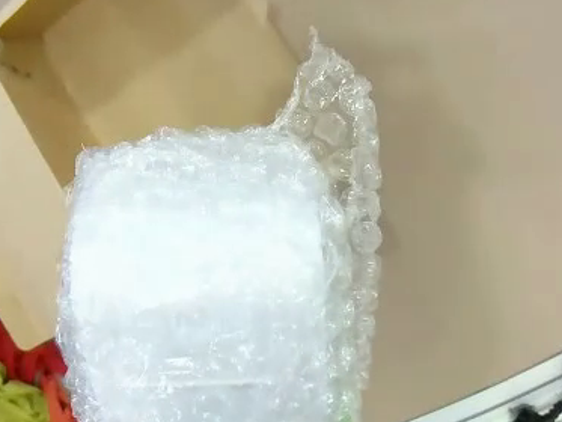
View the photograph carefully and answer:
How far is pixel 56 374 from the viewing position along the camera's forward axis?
139.3cm

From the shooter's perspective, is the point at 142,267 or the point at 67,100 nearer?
the point at 142,267

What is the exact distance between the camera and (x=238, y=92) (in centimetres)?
43.4

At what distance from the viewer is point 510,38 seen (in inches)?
15.16

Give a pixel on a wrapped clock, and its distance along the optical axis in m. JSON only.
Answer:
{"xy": [204, 368], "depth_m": 0.093}

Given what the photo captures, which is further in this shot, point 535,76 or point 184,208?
point 535,76

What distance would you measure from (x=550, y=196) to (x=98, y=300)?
15.62 inches

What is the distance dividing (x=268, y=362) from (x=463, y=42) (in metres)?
0.367

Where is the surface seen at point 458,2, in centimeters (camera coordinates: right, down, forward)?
(13.9, -16.1, 38.8)

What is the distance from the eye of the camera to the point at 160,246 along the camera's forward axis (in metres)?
0.093

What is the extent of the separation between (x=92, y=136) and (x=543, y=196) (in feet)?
1.255

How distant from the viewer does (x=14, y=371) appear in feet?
4.596

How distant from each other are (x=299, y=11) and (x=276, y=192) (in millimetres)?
351

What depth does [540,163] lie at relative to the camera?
399 mm

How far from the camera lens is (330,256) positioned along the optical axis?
9.3 cm

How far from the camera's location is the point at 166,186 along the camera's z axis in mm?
100

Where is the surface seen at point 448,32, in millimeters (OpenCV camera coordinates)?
(130, -137, 394)

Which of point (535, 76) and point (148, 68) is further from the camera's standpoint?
point (148, 68)

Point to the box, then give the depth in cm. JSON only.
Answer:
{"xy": [98, 48], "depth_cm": 44.7}
